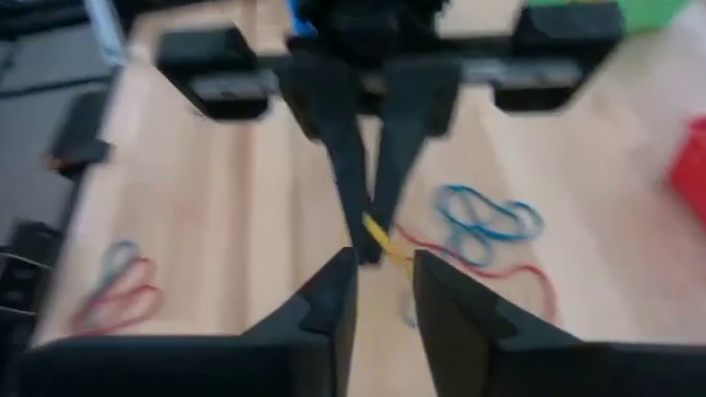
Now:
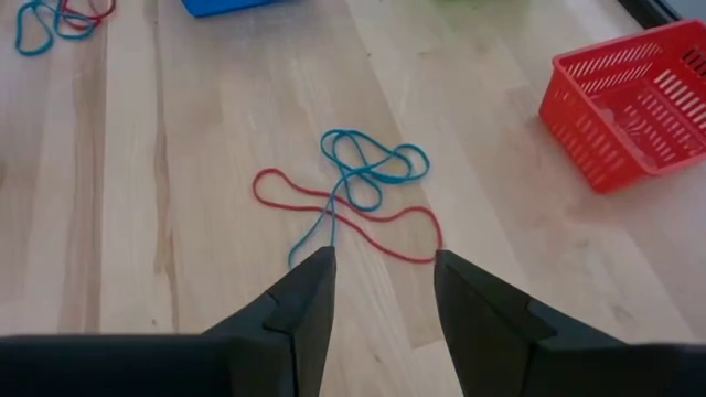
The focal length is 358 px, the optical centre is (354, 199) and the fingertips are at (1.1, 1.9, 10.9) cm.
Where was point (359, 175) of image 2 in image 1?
[470, 231]
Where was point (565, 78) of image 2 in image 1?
[699, 142]
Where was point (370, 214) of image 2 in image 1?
[479, 269]
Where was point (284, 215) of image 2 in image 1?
[399, 264]
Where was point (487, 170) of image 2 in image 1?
[603, 233]
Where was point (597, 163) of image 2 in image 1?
out of view
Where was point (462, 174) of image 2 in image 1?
[576, 236]
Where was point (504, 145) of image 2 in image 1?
[624, 206]
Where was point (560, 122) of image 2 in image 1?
[693, 187]
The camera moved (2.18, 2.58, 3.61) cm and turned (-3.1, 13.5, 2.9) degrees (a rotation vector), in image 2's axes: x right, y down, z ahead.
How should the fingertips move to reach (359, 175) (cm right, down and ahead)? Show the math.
In image 1: (470, 231)
Lens distortion: small
Corrected for the turn = (470, 231) rotated by (3.1, -13.5, -2.9) degrees = (383, 207)
Shift in y = 207 - 175 = 32 px
Pixels from centre = 207 - 199 = 8 px
Depth = (focal length · move down - pixels from centre · move ahead) / shift = (358 · 2.58 - 8 · 3.61) / 32 = (923.64 - 28.88) / 32 = 894.76 / 32 = 28.0 cm
Right of the camera = (x - centre x) · depth / focal length = (359 - 354) · 28.0 / 358 = 0.4 cm
Down from the camera = (y - centre y) · depth / focal length = (175 - 199) · 28.0 / 358 = -1.9 cm
From the fingertips = (right, down, depth) - fingertips = (0.4, -1.9, 28.0) - (1.1, 1.9, 10.9) = (-0.7, -3.8, 17.1) cm
Between the fingers? no
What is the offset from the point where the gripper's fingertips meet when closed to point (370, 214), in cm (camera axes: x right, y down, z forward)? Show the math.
In image 1: (479, 269)
Lens distortion: small
Corrected for the turn = (479, 269) rotated by (3.1, -13.5, -2.9) degrees = (392, 242)
Shift in y = 242 - 214 = 28 px
Pixels from centre = 242 - 199 = 43 px
Depth = (focal length · move down - pixels from centre · move ahead) / shift = (358 · 2.58 - 43 · 3.61) / 28 = (923.64 - 155.23) / 28 = 768.41 / 28 = 27.4 cm
Right of the camera = (x - centre x) · depth / focal length = (370 - 354) · 27.4 / 358 = 1.2 cm
Down from the camera = (y - centre y) · depth / focal length = (214 - 199) · 27.4 / 358 = 1.1 cm
From the fingertips = (right, down, depth) - fingertips = (1.2, 1.1, 27.4) - (1.1, 1.9, 10.9) = (0.1, -0.8, 16.5) cm
Between the fingers? no
